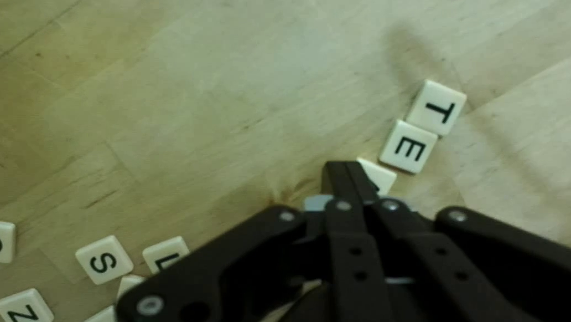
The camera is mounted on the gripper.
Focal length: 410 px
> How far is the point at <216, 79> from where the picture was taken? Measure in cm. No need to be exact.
About 16 cm.
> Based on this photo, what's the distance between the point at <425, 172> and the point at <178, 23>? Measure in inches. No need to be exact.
Close to 5 in.
